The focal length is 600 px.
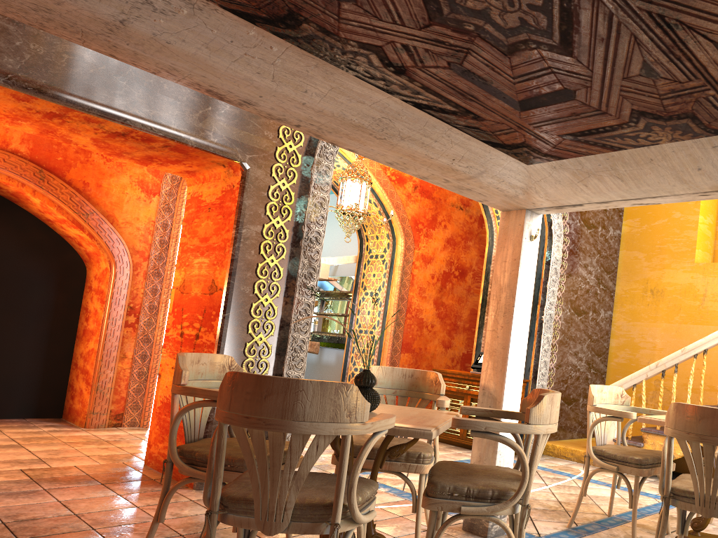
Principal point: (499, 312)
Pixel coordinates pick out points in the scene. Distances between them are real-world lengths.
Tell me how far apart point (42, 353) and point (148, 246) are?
178cm

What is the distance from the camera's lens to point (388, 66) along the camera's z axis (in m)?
2.64

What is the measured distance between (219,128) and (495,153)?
2.63m

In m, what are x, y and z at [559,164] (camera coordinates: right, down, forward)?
(0.33, -0.91, 3.69)

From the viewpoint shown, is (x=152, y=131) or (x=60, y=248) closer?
(x=152, y=131)

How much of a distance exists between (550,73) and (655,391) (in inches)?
292

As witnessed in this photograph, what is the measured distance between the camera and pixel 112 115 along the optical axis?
4.26m

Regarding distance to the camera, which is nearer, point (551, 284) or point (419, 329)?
point (551, 284)

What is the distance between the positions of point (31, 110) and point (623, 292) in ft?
25.7

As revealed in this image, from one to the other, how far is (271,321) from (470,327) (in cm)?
683

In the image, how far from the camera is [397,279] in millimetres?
10376

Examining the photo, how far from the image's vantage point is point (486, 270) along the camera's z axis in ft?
29.7

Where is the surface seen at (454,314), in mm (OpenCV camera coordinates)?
(-936, 60, 11587)

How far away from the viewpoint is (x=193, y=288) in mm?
5363

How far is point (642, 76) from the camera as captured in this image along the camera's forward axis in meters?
2.50

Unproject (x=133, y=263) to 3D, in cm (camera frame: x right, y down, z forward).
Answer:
(-451, -59, 727)

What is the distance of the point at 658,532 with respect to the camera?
12.1ft

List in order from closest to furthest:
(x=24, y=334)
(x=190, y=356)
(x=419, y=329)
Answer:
(x=190, y=356) < (x=24, y=334) < (x=419, y=329)

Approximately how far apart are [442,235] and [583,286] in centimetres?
333

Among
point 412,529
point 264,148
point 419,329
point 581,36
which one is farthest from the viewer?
point 419,329

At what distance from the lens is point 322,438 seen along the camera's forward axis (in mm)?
2421

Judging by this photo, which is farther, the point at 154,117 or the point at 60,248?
the point at 60,248

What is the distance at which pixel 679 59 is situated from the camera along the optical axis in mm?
2326
